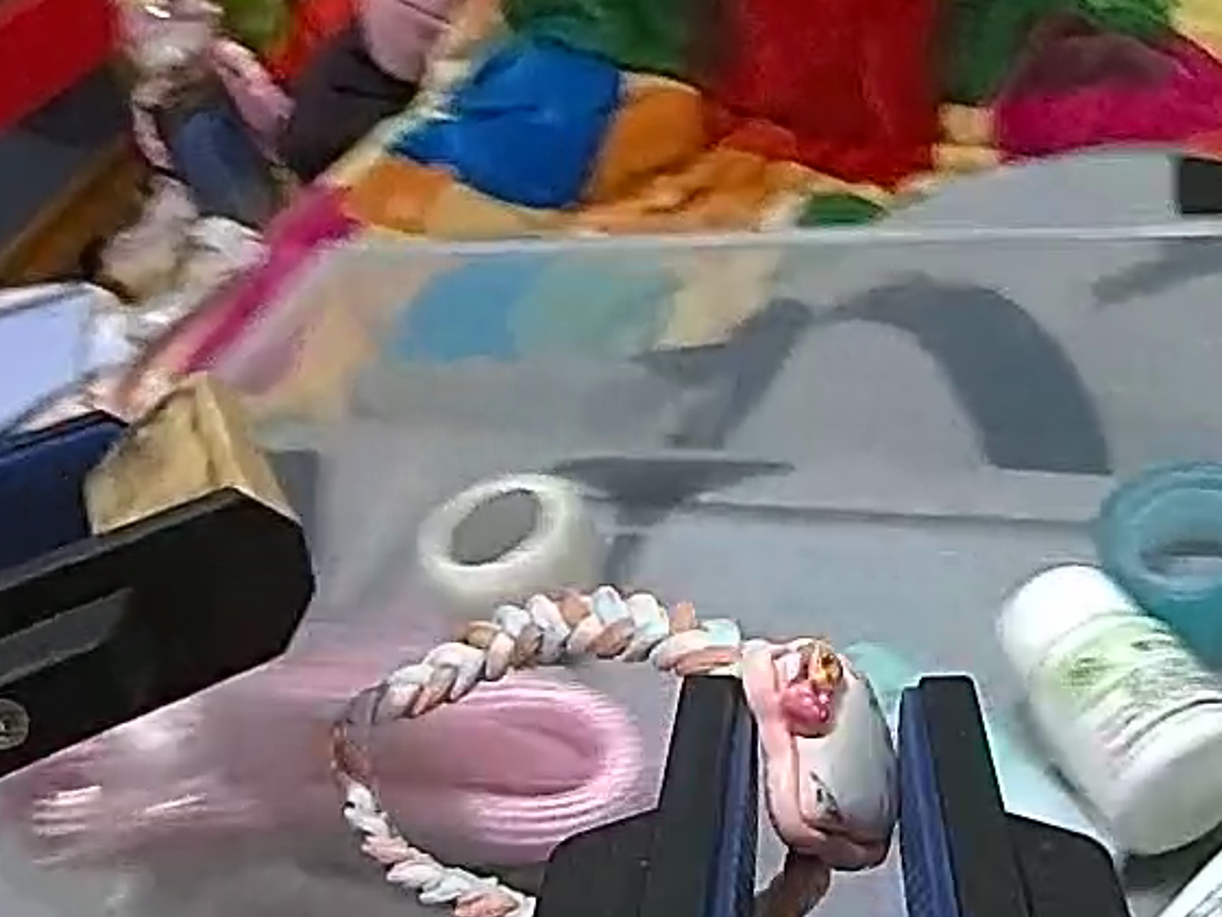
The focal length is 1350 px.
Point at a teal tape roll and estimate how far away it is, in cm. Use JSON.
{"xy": [1190, 543], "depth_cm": 25.3}
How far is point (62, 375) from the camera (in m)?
0.85
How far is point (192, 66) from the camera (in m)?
1.09
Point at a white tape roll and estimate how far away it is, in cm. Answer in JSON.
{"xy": [526, 532], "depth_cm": 29.4}
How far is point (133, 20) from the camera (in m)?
1.10
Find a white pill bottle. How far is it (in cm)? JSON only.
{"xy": [1142, 730], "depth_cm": 20.4}
